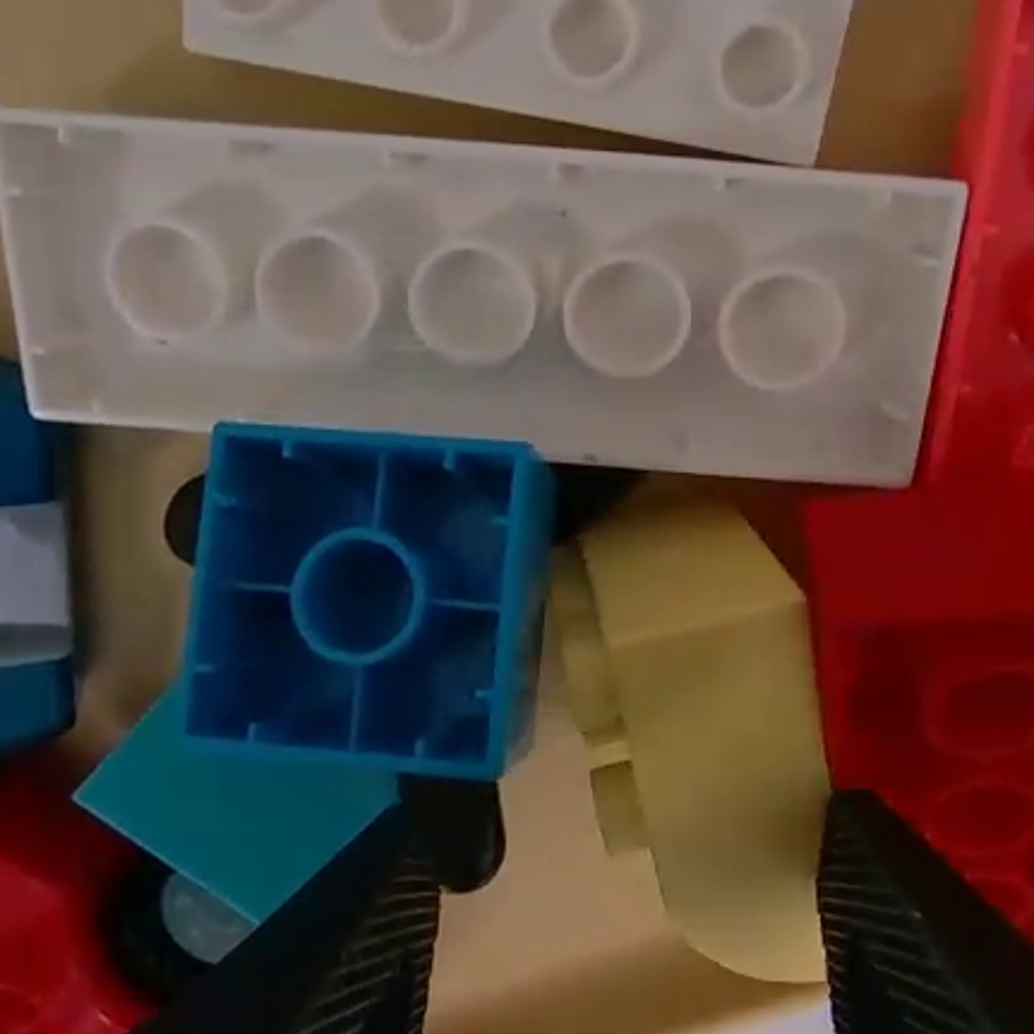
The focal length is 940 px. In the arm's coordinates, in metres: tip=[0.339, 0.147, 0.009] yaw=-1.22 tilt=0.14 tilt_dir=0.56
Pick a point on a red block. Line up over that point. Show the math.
Red block: at (1013, 720)
Spot straight below the gripper: (629, 850)
Offset right in the picture ≈ 0.037 m
Offset up in the picture ≈ 0.016 m
Picture right, in the arm's axes = (cos(yaw), sin(yaw)) = (cos(-1.22), sin(-1.22)) = (0.344, -0.939)
Picture up, in the arm's axes = (-sin(yaw), cos(yaw)) = (0.939, 0.344)
Move = offset right · picture right + offset up · picture up = 0.037 · (0.344, -0.939) + 0.016 · (0.939, 0.344) = (0.028, -0.029) m
Goal = tip + move = (0.339, 0.147) + (0.028, -0.029) = (0.367, 0.118) m
Length of the move = √(0.028² + (-0.029)²) = 0.040 m
Lined up before moving (within 0.02 m)? 0.040 ≥ 0.02, so no
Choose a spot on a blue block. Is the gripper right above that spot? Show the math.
Blue block: at (361, 600)
Spot straight below the gripper: (629, 850)
Offset right in the picture ≈ -0.026 m
Offset up in the picture ≈ 0.025 m
Picture right, in the arm's axes = (cos(yaw), sin(yaw)) = (cos(-1.22), sin(-1.22)) = (0.344, -0.939)
Picture up, in the arm's axes = (-sin(yaw), cos(yaw)) = (0.939, 0.344)
Move = offset right · picture right + offset up · picture up = -0.026 · (0.344, -0.939) + 0.025 · (0.939, 0.344) = (0.015, 0.033) m
Goal = tip + move = (0.339, 0.147) + (0.015, 0.033) = (0.354, 0.180) m
Length of the move = √(0.015² + 0.033²) = 0.036 m
Lined up (within 0.02 m)? 0.036 ≥ 0.02, so no
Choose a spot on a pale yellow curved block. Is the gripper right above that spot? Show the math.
Pale yellow curved block: at (725, 744)
Spot straight below the gripper: (629, 850)
Offset right in the picture ≈ 0.009 m
Offset up in the picture ≈ 0.014 m
Picture right, in the arm's axes = (cos(yaw), sin(yaw)) = (cos(-1.22), sin(-1.22)) = (0.344, -0.939)
Picture up, in the arm's axes = (-sin(yaw), cos(yaw)) = (0.939, 0.344)
Move = offset right · picture right + offset up · picture up = 0.009 · (0.344, -0.939) + 0.014 · (0.939, 0.344) = (0.016, -0.004) m
Goal = tip + move = (0.339, 0.147) + (0.016, -0.004) = (0.355, 0.143) m
Length of the move = √(0.016² + (-0.004)²) = 0.016 m
Lined up (within 0.02 m)? 0.016 < 0.02, so yes
